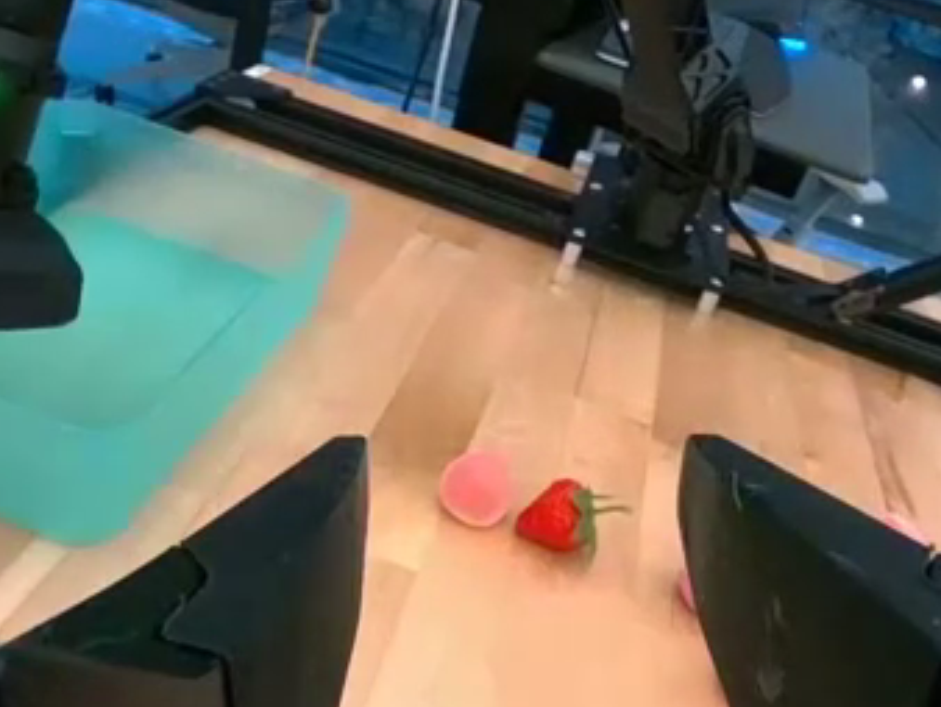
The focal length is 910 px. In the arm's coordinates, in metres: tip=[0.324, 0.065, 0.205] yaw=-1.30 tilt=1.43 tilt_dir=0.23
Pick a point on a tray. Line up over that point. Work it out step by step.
Tray: pixel (135, 443)
Spot straight below the gripper: below the image
Offset right in the image ~ -0.087 m
Offset up in the image ~ 0.181 m
Image right, in the arm's axes = (cos(yaw), sin(yaw)) = (cos(-1.30), sin(-1.30)) = (0.267, -0.964)
Image up, in the arm's axes = (-sin(yaw), cos(yaw)) = (0.964, 0.267)
Move = offset right * image right + offset up * image up = -0.087 * (0.267, -0.964) + 0.181 * (0.964, 0.267) = (0.151, 0.132) m
Target = tip + move = (0.324, 0.065) + (0.151, 0.132) = (0.475, 0.197) m
Distance to move = sqrt(0.151**2 + 0.132**2) = 0.201 m
Lined up before moving (within 0.02 m)? 0.201 >= 0.02, so no
